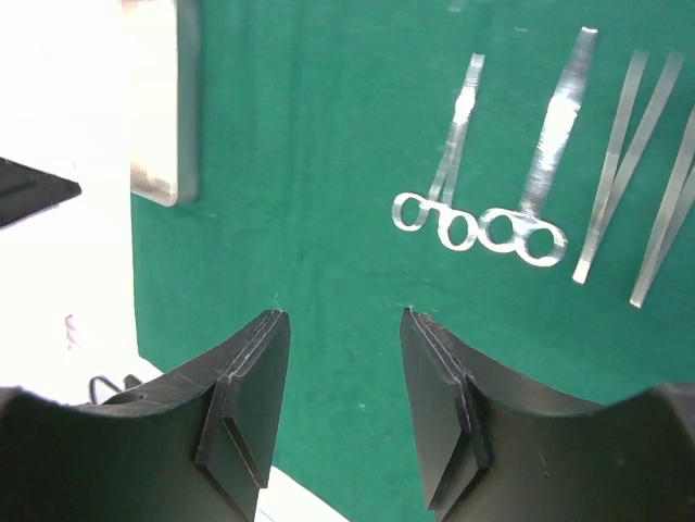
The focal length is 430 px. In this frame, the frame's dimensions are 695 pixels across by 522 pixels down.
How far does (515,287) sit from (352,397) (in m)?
0.193

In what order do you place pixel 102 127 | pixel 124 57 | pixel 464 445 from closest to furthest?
1. pixel 464 445
2. pixel 124 57
3. pixel 102 127

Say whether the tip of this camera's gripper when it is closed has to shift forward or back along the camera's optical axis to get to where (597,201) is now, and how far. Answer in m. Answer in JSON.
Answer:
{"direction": "forward", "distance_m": 0.101}

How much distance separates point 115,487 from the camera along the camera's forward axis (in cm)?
4.7

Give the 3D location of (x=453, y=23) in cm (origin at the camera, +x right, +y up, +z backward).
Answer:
(6.9, 15.1, -27.1)

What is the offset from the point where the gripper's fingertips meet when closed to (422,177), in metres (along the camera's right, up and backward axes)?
(0.059, 0.078, -0.160)

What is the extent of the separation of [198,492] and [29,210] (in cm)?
36.4

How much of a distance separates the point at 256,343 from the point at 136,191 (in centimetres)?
43.8

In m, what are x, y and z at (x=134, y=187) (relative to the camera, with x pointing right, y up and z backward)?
(-0.237, 0.081, -0.477)

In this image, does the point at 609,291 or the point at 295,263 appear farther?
the point at 295,263

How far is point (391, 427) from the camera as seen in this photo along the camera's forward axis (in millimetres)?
386

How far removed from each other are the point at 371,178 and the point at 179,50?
218 mm

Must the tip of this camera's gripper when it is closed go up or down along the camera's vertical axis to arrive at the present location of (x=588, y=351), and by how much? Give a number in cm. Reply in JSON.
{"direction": "down", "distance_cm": 4.1}

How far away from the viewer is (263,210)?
16.04 inches

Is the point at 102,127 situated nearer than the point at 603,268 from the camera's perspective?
No

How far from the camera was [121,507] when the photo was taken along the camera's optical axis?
0.048 m

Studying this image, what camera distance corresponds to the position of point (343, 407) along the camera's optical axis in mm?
414

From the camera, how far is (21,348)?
72.3 cm

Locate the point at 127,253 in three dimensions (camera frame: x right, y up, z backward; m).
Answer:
(-0.293, 0.008, -0.572)

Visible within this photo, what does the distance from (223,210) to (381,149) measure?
196 millimetres

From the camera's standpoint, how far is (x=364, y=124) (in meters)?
0.325

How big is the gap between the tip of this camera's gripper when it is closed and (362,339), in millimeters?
236

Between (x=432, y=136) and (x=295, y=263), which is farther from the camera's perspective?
(x=295, y=263)

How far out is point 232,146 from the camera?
40.9 cm

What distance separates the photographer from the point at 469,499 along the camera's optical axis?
75mm

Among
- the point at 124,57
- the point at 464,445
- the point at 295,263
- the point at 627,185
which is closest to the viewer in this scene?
the point at 464,445

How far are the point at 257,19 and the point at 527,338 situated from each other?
329 millimetres
